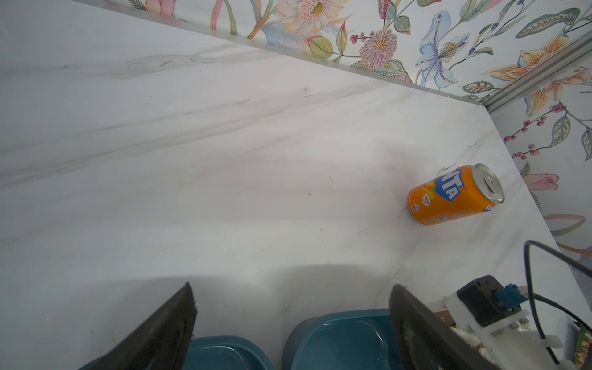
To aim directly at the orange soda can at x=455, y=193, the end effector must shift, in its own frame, down.
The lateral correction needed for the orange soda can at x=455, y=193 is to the right.
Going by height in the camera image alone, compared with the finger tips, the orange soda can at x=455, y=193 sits higher.
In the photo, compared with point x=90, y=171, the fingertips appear lower.
